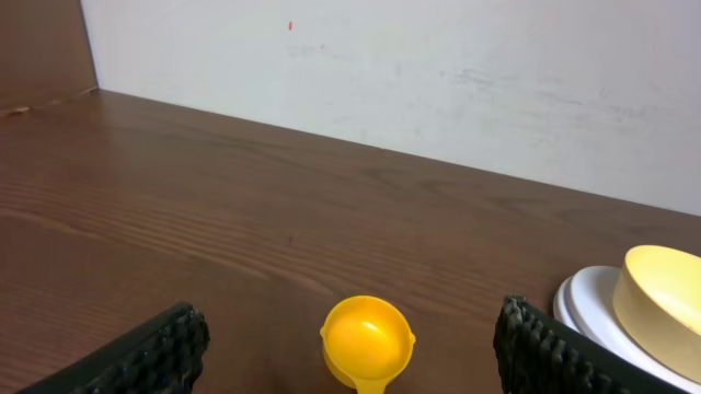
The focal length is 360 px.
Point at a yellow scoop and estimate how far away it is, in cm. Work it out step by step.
Position in the image: (368, 337)
Edge pixels: (329, 314), (401, 371)
Apparent span = √((401 - 329)² + (371 - 314)²) = 92 px
Actual span ≈ 6.4 cm
Depth = focal length × actual span / apparent span = 360 × 6.4 / 92 = 25.0 cm
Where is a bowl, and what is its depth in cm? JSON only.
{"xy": [658, 286], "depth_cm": 31.2}
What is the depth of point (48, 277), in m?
0.29
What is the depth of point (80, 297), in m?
0.28
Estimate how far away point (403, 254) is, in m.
0.38
